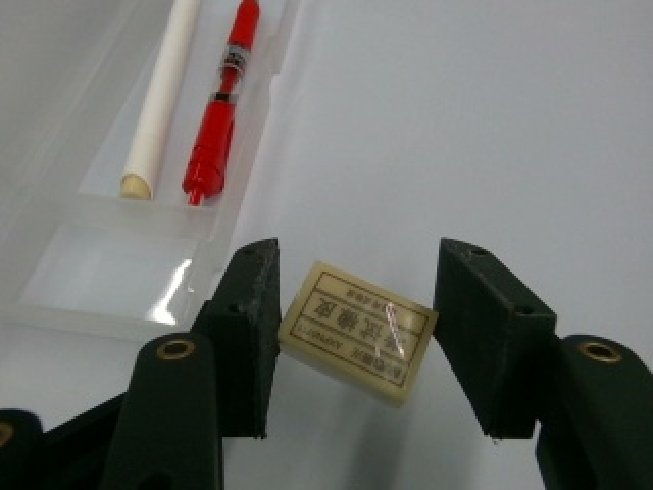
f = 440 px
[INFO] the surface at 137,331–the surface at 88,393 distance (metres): 0.02
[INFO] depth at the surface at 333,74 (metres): 0.21
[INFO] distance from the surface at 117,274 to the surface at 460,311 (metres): 0.12
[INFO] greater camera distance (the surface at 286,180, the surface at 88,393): surface at 286,180
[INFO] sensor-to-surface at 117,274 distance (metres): 0.16
